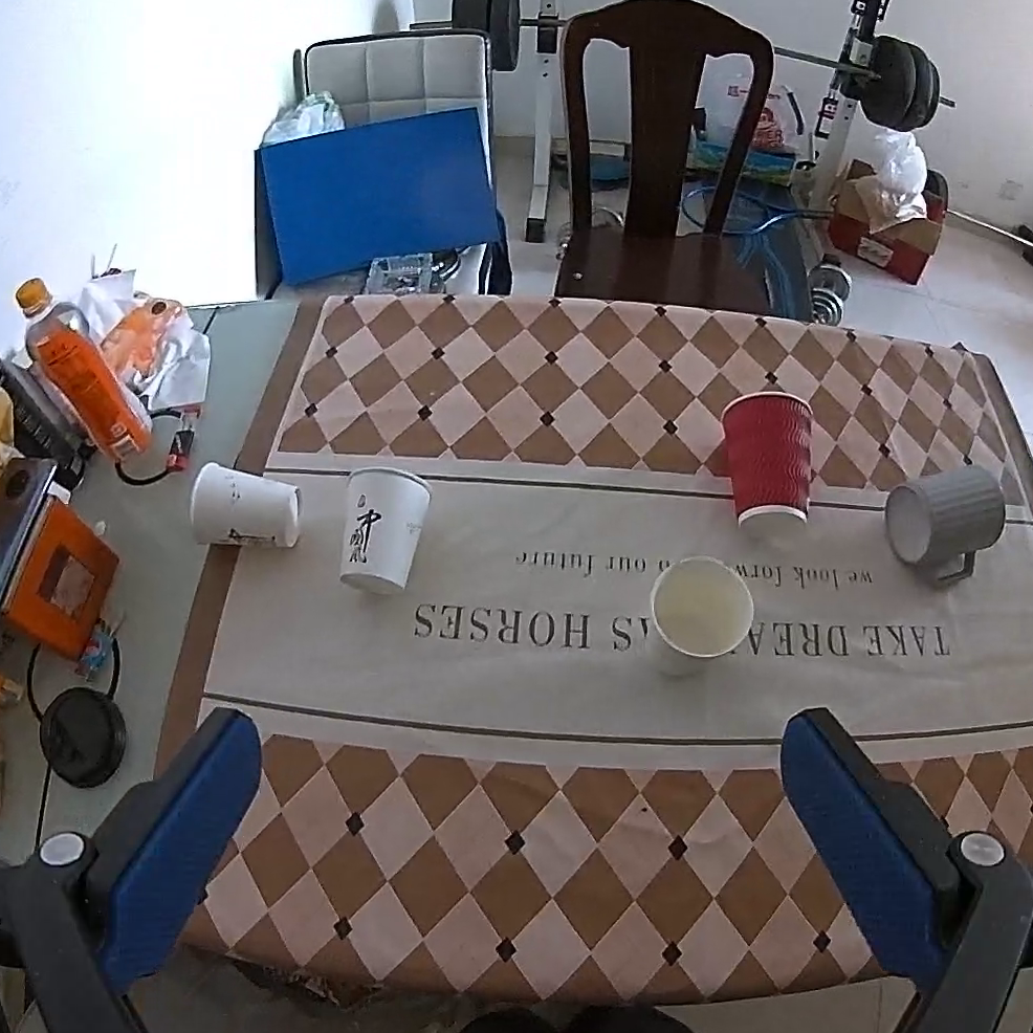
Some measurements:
### distance from camera to the white paper cup seen at (702, 610)? Answer in a sentence.
The distance from the camera to the white paper cup seen at (702, 610) comes out to 441 mm.

### Please estimate the real-world length of the white printed cup seen at (382, 531), taking its longest visible dimension. Answer in a sentence.
Based on the photo, the length of the white printed cup seen at (382, 531) is estimated at 98 mm.

### Looking at the picture, what's the actual width of the white printed cup seen at (382, 531)? Answer in a sentence.
In reality, the white printed cup seen at (382, 531) is 61 mm wide.

### Distance from the orange box seen at (58, 576) to the dark wooden chair seen at (665, 162)? Answer in a sentence.
The direct distance between the dark wooden chair and the orange box works out to 1281 mm.

### depth from camera for the white printed cup seen at (382, 531)
Answer in a sentence.
The picture puts the white printed cup seen at (382, 531) at a depth of 496 mm.

### which of the red ribbed cup seen at (767, 463) and the dark wooden chair does the camera see from farther away
Answer in a sentence.
For the red ribbed cup seen at (767, 463) versus the dark wooden chair, the deeper object is the dark wooden chair.

### Who's closer to the camera, the blue panel or the orange box? Answer in a sentence.
Looking at the blue panel and the orange box, the camera sits closer to the orange box.

### Find the real distance, not the image one, between the checkered tablecloth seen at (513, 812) and the orange bottle seen at (84, 372). Answer in a sentence.
Taking depth into account, the checkered tablecloth and the orange bottle are 540 mm apart.

